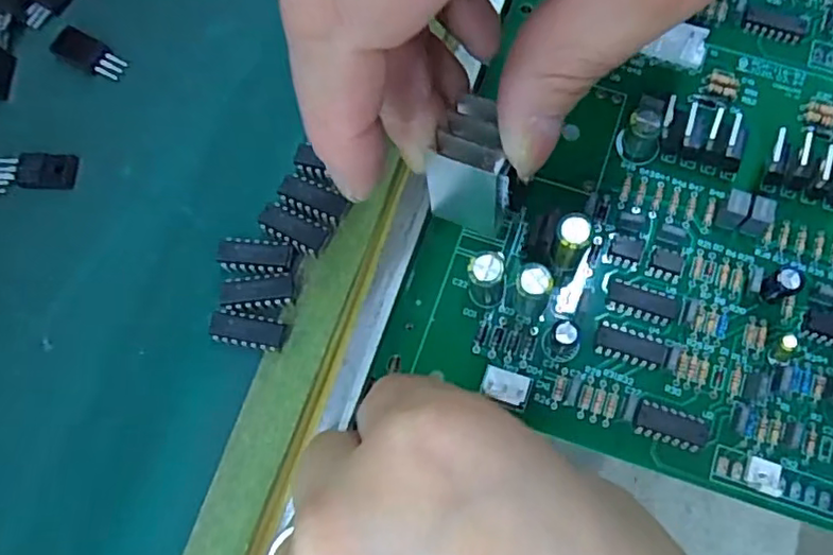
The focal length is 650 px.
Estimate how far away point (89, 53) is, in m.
0.195
